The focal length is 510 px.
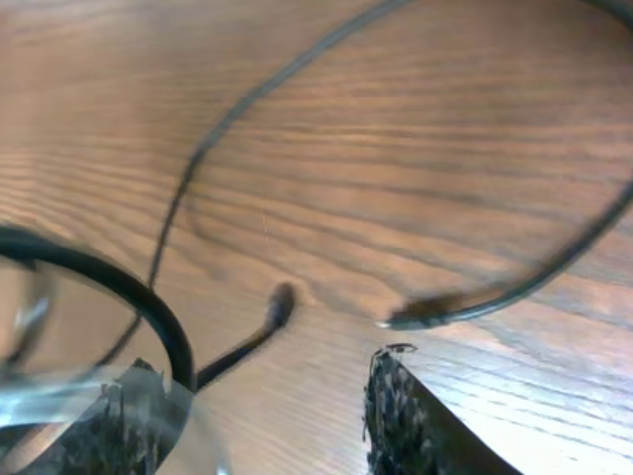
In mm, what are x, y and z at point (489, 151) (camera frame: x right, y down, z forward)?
(70, -36, 217)

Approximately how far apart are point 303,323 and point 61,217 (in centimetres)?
28.3

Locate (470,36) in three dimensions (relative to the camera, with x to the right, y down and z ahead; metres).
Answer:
(0.065, -0.086, 0.223)

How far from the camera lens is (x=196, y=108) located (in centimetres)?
32.8

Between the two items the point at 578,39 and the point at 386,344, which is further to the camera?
the point at 386,344

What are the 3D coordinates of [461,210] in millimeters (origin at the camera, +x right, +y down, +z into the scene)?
(61, -11, 224)

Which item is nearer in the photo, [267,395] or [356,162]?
[356,162]

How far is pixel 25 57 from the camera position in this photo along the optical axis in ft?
1.615

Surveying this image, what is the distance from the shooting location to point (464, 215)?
22.3 cm

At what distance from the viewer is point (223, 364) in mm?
306

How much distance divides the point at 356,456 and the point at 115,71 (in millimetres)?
330

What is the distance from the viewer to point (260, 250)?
0.290 meters

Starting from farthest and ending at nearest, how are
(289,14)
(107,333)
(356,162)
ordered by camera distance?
(107,333), (289,14), (356,162)

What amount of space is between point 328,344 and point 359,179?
84 mm

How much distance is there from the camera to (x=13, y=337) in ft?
1.555

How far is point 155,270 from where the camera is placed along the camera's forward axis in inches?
13.74

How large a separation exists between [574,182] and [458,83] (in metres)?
0.063

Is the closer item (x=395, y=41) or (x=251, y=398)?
(x=395, y=41)

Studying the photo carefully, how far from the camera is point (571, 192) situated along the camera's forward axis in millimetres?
200

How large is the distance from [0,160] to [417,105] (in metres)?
0.489

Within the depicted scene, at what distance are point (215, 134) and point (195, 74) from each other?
4.9 centimetres

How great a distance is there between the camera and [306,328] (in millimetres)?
270

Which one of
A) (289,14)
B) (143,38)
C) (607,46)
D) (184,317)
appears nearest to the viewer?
(607,46)
